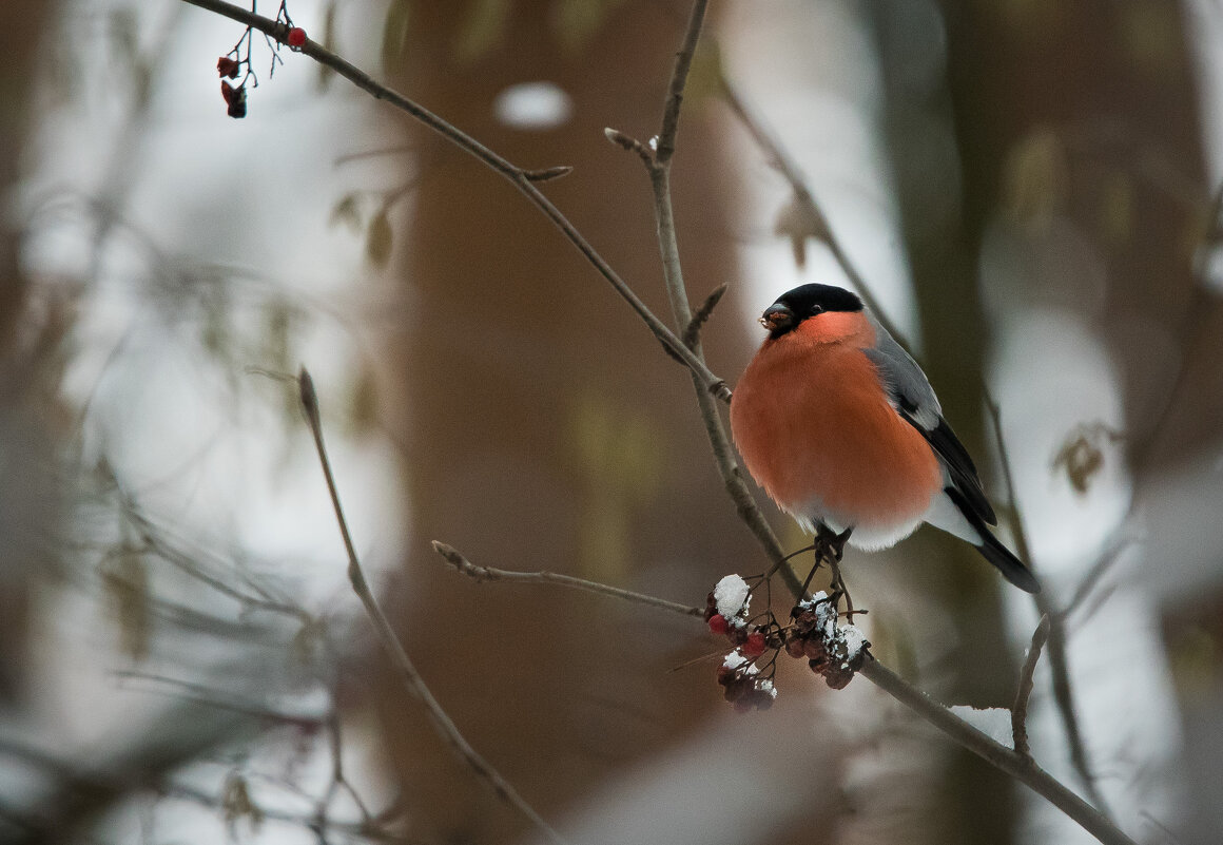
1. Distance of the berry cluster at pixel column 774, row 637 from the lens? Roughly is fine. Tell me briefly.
Estimated at 59 centimetres.
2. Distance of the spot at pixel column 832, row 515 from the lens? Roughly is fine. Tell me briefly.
Estimated at 73 centimetres.
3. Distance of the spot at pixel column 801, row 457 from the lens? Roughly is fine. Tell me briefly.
Estimated at 73 centimetres.
